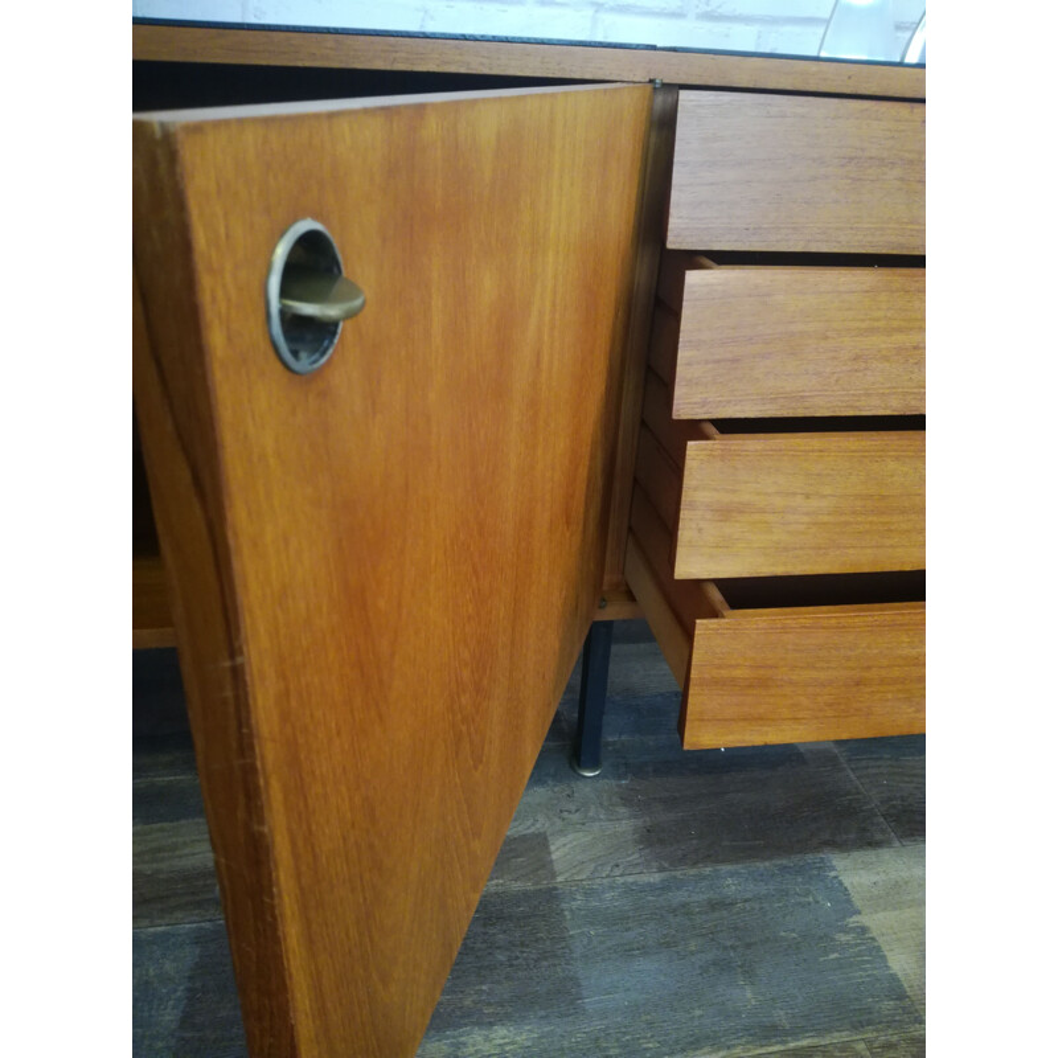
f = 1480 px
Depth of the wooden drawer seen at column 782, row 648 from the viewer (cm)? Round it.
From where the picture was taken, the wooden drawer seen at column 782, row 648 is about 107 centimeters away.
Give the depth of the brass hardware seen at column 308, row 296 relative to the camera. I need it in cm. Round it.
In camera coordinates, the brass hardware seen at column 308, row 296 has a depth of 64 centimeters.
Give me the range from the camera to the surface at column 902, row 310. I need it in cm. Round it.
From the lens, the surface at column 902, row 310 is about 105 centimeters away.
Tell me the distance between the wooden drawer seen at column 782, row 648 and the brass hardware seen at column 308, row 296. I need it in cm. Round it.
The Euclidean distance from the wooden drawer seen at column 782, row 648 to the brass hardware seen at column 308, row 296 measures 55 centimeters.
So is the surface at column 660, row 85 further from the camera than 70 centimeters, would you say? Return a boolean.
True
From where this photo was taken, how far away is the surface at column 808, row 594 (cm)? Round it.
The depth of the surface at column 808, row 594 is 129 centimeters.
